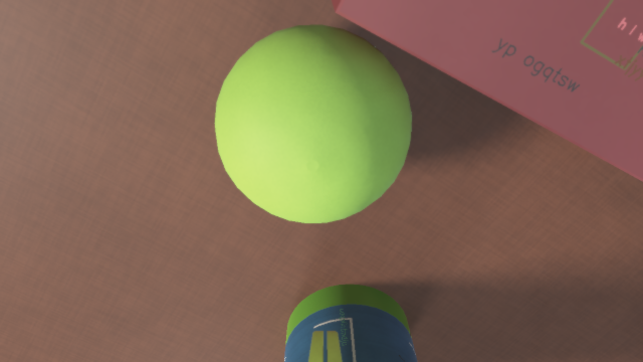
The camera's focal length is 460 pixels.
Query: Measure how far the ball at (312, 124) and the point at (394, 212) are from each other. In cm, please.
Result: It comes to 9.9 centimeters.
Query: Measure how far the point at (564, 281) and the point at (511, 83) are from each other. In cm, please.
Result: It comes to 14.4 centimeters.
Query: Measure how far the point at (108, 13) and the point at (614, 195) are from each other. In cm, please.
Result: It comes to 22.8 centimeters.
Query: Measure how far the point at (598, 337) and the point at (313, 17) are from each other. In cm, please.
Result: It comes to 22.2 centimeters.
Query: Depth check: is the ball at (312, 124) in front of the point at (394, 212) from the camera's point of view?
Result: Yes
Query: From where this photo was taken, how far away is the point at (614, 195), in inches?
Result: Close to 8.3 inches.
